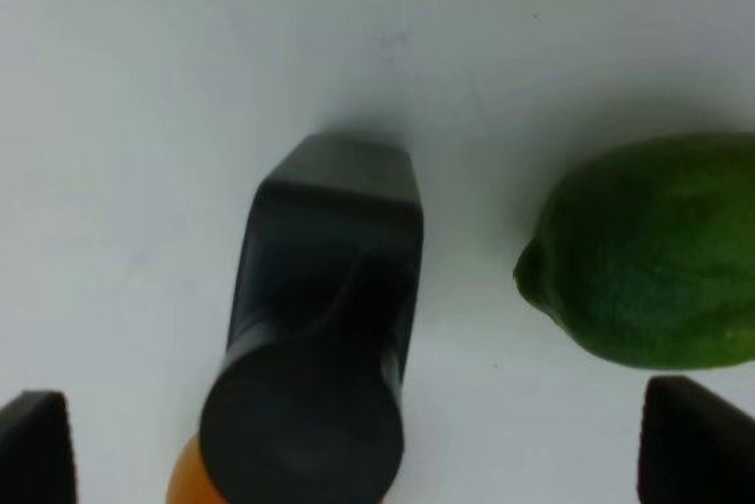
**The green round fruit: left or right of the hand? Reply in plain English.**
Right!

